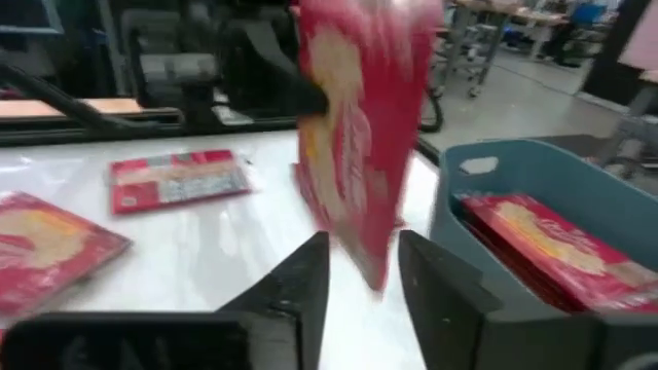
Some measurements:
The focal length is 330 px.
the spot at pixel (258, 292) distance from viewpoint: 7 cm.
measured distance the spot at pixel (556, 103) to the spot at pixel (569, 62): 157 cm.
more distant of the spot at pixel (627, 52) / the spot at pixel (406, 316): The spot at pixel (627, 52).
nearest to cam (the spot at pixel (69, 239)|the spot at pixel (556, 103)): The spot at pixel (69, 239).
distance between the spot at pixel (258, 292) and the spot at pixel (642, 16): 486 cm.
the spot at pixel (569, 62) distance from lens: 471 cm.
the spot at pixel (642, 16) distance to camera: 333 cm.
